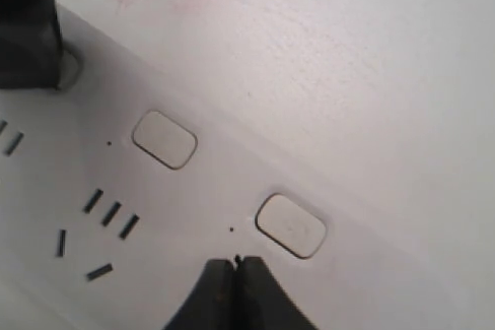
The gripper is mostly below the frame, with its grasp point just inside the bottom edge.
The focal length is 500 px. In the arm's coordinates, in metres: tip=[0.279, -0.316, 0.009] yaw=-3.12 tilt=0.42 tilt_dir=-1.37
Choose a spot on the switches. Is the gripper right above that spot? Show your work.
Switches: at (290, 225)
Where the gripper would land: (245, 293)
Gap right in the image ~ 0.013 m
Gap up in the image ~ 0.021 m
Image right, in the arm's axes = (cos(yaw), sin(yaw)) = (cos(-3.12), sin(-3.12)) = (-1.000, -0.022)
Image up, in the arm's axes = (-sin(yaw), cos(yaw)) = (0.022, -1.000)
Move = gap right * image right + gap up * image up = 0.013 * (-1.000, -0.022) + 0.021 * (0.022, -1.000) = (-0.013, -0.021) m
Goal = tip + move = (0.279, -0.316) + (-0.013, -0.021) = (0.266, -0.337) m
Distance to move = sqrt((-0.013)**2 + (-0.021)**2) = 0.025 m
Lined up (within 0.02 m)? 0.025 >= 0.02, so no
